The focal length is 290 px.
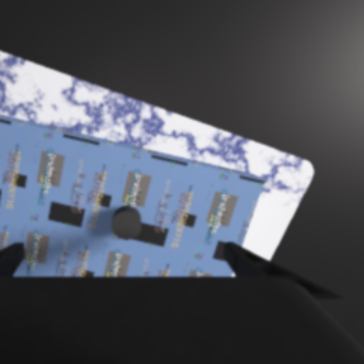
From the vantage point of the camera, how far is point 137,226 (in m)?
0.188

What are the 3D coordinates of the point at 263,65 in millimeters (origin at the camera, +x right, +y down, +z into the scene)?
(52, -79, 211)

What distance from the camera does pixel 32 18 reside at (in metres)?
0.176

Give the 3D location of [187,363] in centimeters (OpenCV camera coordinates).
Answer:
(0.0, 3.4, 5.6)

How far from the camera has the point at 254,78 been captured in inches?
8.33

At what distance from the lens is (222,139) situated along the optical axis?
217 millimetres

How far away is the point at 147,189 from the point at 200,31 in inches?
4.44

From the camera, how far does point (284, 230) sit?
242mm

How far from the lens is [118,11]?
18.5 centimetres

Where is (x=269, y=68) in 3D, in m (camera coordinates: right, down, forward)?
(0.056, -0.077, 0.212)

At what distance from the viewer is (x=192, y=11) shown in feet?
0.637

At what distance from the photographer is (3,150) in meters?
0.174

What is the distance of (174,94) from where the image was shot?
20.5cm
